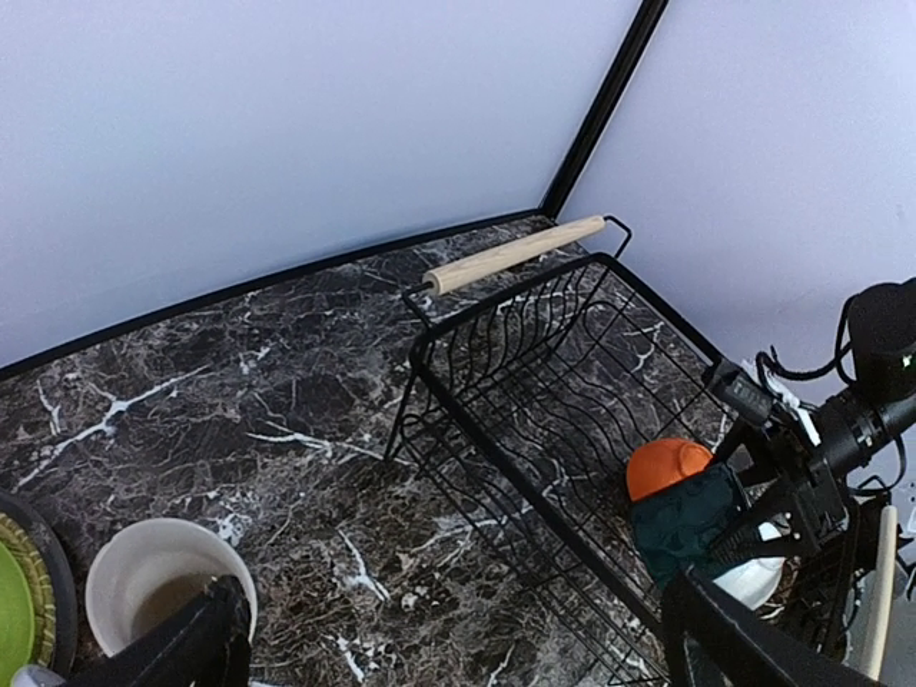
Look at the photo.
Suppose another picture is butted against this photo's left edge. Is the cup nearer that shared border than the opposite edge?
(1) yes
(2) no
1
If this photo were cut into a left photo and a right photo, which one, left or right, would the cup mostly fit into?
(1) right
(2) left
2
